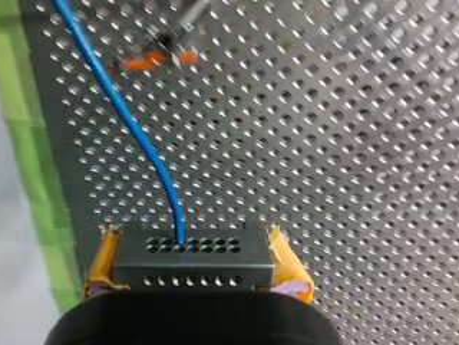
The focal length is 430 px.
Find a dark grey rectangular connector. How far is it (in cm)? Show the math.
Pixel: (221, 260)
Opposite edges: (116, 259), (270, 259)
Apparent span = 270 - 116 = 154 px
Actual span ~ 4.0 cm
Distance from the camera = focal length * actual span / apparent span = 430 * 4.0 / 154 = 11.2 cm
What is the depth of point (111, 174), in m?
0.423
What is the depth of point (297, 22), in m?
0.321
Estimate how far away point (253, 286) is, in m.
0.111
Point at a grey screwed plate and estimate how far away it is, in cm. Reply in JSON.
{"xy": [316, 132], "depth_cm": 36.2}
